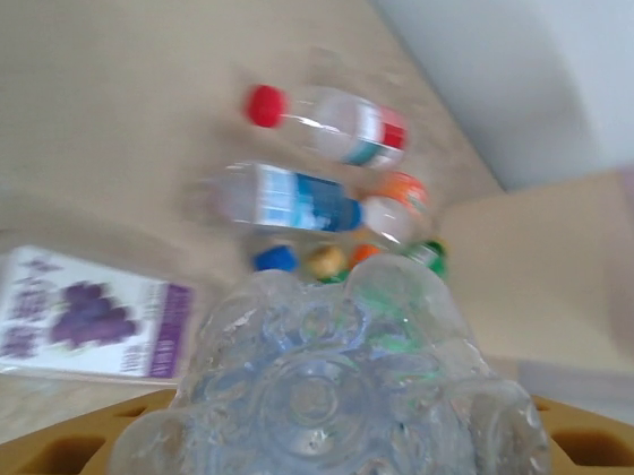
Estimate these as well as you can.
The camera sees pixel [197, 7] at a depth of 34.0 cm.
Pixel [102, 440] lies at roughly 7.0 cm from the camera.
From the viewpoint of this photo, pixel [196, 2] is 34.0 cm away.
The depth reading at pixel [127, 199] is 28.0 cm.
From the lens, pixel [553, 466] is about 6.0 cm away.
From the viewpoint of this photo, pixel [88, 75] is 27.1 cm away.
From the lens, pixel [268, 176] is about 29.5 cm away.
